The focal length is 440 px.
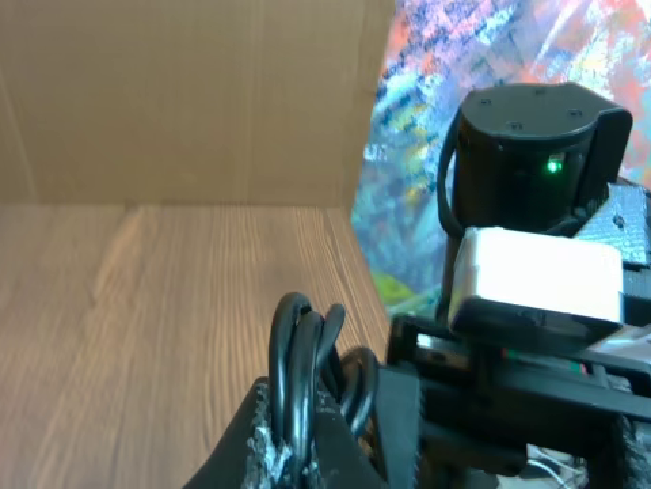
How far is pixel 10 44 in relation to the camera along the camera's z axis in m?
0.62

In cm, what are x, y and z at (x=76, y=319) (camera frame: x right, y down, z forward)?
(-34.1, 10.3, 58.0)

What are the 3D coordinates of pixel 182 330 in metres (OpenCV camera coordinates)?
(-0.196, 0.118, 0.591)

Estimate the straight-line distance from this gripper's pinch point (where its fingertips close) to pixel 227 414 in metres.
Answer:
0.45

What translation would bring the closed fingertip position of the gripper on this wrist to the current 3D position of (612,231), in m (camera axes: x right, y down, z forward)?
(0.093, -0.038, 0.043)

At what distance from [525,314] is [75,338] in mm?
583

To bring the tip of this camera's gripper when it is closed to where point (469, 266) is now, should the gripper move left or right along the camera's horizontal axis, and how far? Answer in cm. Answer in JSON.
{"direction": "right", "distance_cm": 5.0}

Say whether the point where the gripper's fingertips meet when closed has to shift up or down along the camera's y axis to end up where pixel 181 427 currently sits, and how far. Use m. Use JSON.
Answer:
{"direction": "down", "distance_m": 0.171}

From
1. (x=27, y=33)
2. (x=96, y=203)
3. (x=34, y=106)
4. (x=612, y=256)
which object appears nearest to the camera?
(x=612, y=256)

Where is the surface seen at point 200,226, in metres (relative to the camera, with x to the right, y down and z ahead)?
(-0.229, -0.033, 0.790)

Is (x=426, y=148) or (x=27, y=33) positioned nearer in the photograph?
(x=27, y=33)

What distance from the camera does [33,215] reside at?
2.468 feet

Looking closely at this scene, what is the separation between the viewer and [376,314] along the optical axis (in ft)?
2.21

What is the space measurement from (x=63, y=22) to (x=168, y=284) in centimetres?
41.2

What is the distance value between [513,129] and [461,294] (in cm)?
9.1

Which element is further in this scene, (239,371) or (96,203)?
(96,203)

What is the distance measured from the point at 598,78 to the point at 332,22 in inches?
20.38

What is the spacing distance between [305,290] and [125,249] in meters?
0.31

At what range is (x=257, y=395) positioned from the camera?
0.08 meters

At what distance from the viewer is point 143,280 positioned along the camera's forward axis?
0.66 metres

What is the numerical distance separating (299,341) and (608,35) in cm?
94.4

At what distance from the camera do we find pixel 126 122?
2.359 feet

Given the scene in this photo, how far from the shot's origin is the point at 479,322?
0.14 metres

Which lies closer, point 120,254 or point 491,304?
point 491,304

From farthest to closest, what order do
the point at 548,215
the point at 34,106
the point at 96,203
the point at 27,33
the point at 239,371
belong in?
the point at 96,203 > the point at 34,106 > the point at 27,33 > the point at 239,371 > the point at 548,215

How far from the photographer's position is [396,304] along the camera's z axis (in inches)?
44.61

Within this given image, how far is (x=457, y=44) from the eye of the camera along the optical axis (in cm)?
75.5
